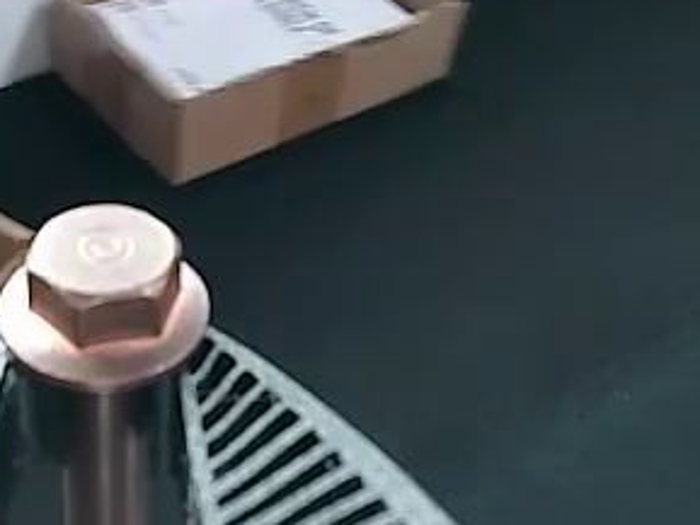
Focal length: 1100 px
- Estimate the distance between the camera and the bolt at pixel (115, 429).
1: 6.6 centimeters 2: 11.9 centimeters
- 2: 11.9 centimeters
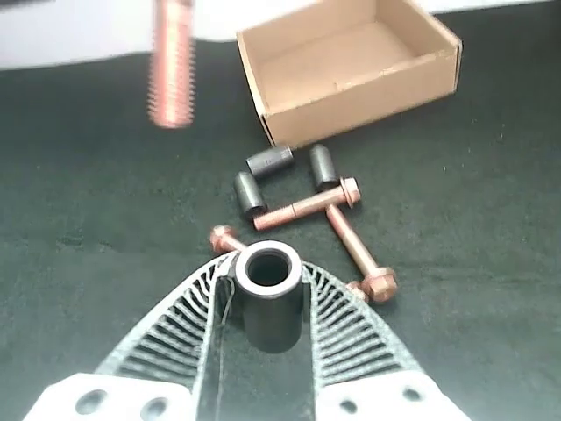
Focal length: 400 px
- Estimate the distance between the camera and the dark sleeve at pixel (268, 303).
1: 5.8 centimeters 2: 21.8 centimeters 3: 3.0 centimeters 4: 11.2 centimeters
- 4: 11.2 centimeters
